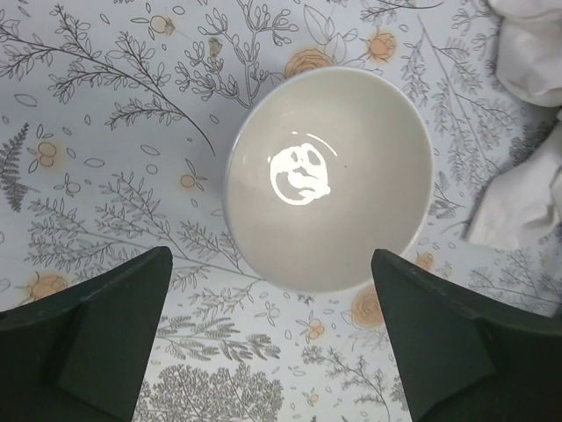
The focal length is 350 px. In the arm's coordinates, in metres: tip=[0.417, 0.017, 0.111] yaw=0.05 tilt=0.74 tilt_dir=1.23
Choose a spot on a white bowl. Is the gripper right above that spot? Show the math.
White bowl: at (328, 179)
Spot straight below the gripper: (230, 216)
Offset right in the image ~ 0.061 m
Offset up in the image ~ 0.025 m
Image right, in the arm's axes = (cos(yaw), sin(yaw)) = (cos(0.05), sin(0.05)) = (0.999, 0.050)
Image up, in the arm's axes = (-sin(yaw), cos(yaw)) = (-0.050, 0.999)
Move = offset right * image right + offset up * image up = 0.061 * (0.999, 0.050) + 0.025 * (-0.050, 0.999) = (0.060, 0.028) m
Goal = tip + move = (0.417, 0.017) + (0.060, 0.028) = (0.477, 0.045) m
Length of the move = sqrt(0.060**2 + 0.028**2) = 0.066 m
Lined up (within 0.02 m)? 0.066 >= 0.02, so no
